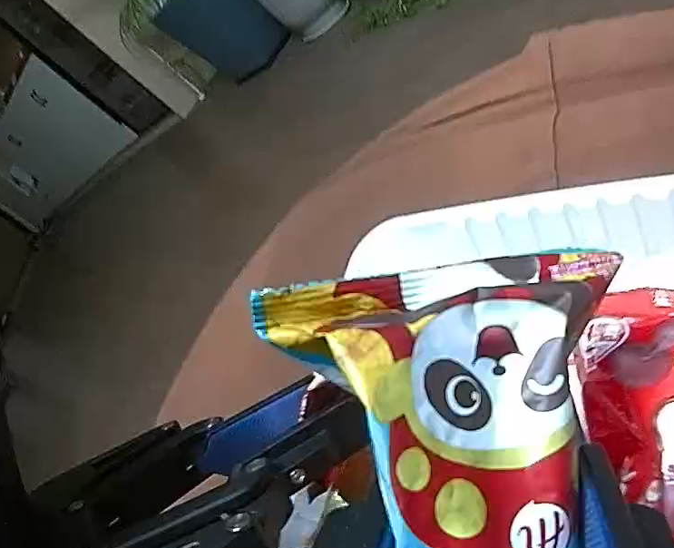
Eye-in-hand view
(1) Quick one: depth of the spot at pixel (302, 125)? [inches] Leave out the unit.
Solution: 72.1
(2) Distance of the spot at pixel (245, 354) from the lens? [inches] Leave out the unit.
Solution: 15.4
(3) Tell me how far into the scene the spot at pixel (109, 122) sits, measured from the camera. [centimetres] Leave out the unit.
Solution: 327.2
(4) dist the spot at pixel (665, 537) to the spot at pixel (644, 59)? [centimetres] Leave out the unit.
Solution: 29.3
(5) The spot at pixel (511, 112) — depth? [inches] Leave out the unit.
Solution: 12.9
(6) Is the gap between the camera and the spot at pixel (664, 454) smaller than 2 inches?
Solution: No
